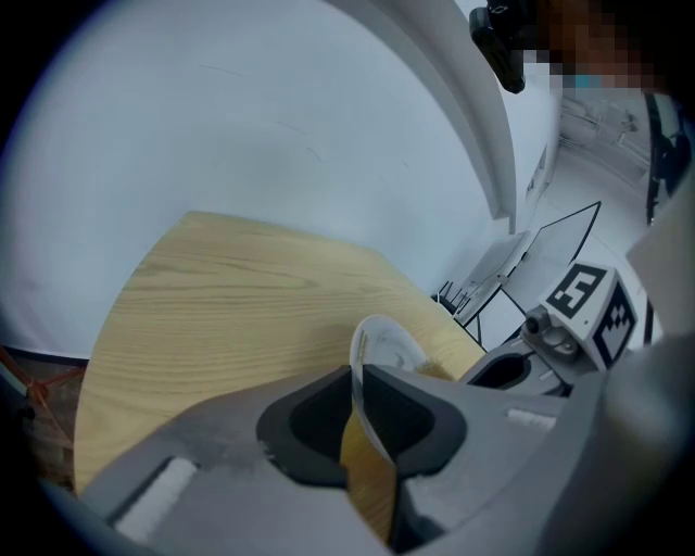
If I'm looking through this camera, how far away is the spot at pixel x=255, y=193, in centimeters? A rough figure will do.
From the lens, the spot at pixel x=255, y=193 is about 32 centimeters away.
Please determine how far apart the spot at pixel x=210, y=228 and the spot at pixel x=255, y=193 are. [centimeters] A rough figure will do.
A straight line from the spot at pixel x=210, y=228 to the spot at pixel x=255, y=193 would be 13 centimeters long.
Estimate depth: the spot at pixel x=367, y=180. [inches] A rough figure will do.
The spot at pixel x=367, y=180 appears at a camera distance of 17 inches.
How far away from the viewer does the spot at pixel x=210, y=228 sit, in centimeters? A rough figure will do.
The spot at pixel x=210, y=228 sits 25 centimeters from the camera.
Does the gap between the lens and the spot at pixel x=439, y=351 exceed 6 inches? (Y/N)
Y
